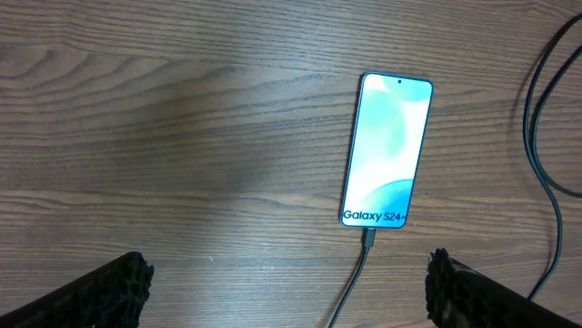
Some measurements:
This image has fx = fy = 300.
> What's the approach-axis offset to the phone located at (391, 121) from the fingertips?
21.2 cm
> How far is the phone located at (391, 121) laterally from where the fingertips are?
right by 9.9 cm
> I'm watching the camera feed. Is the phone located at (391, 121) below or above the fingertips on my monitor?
above
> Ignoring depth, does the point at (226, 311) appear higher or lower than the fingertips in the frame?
lower
